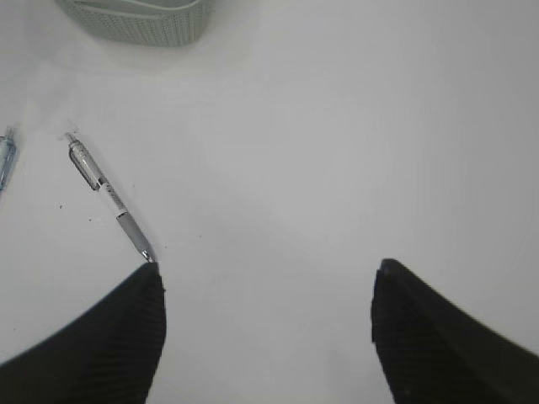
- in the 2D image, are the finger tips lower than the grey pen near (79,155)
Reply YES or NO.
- YES
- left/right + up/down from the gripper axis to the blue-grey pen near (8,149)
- 23.6 centimeters left, 5.7 centimeters down
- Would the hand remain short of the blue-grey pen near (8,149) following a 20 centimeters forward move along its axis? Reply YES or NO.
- YES
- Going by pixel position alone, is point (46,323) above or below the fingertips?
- below
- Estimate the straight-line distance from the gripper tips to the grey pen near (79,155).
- around 32.7 centimeters
